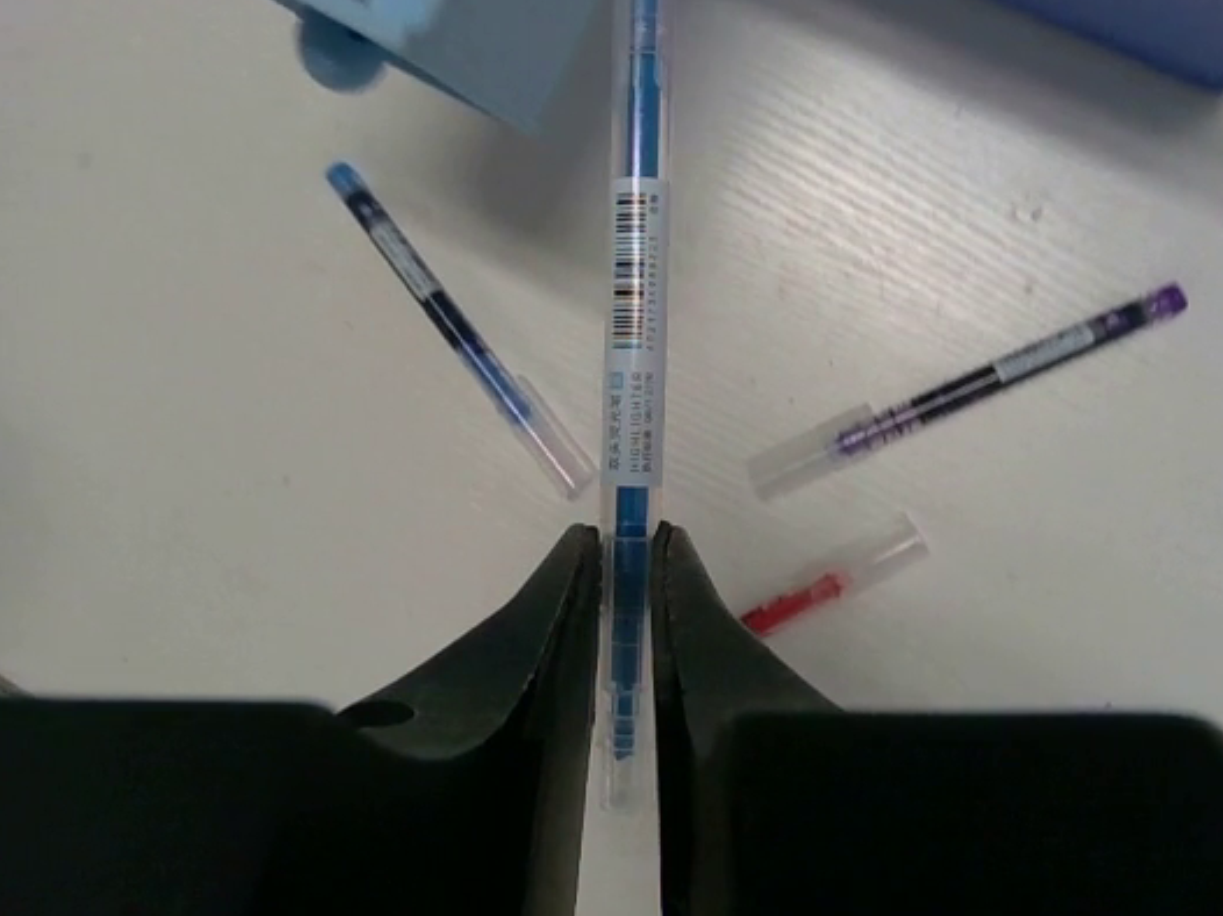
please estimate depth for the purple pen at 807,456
Looks like 11.8 inches.

